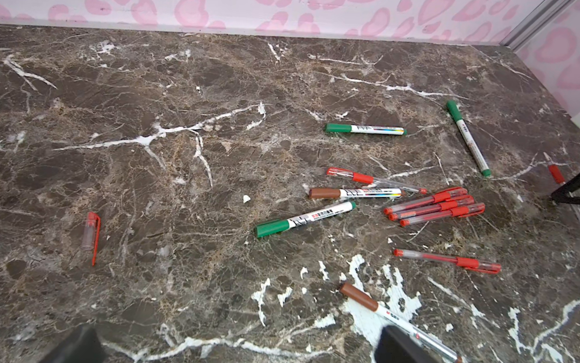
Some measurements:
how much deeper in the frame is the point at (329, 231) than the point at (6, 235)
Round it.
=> 14 cm.
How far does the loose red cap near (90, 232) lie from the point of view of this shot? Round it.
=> 26 cm.
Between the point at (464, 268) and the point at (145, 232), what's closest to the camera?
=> The point at (145, 232).
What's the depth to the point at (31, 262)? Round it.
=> 24 cm.
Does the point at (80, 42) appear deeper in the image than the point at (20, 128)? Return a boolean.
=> True
